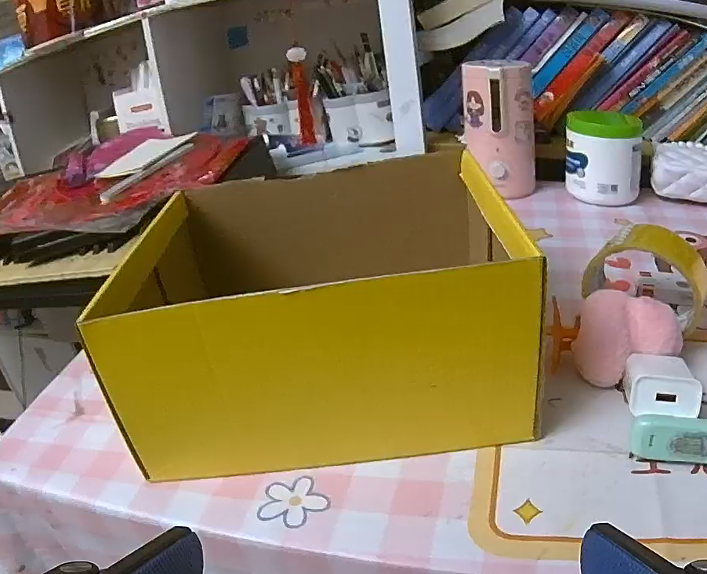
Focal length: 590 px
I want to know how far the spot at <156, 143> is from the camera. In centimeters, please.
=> 87 centimeters
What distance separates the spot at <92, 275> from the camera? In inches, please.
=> 25 inches
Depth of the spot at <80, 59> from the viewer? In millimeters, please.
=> 1142 millimeters
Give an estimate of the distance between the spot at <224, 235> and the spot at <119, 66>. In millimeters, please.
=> 893 millimeters
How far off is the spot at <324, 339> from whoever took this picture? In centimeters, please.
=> 28 centimeters
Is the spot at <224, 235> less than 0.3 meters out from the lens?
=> No
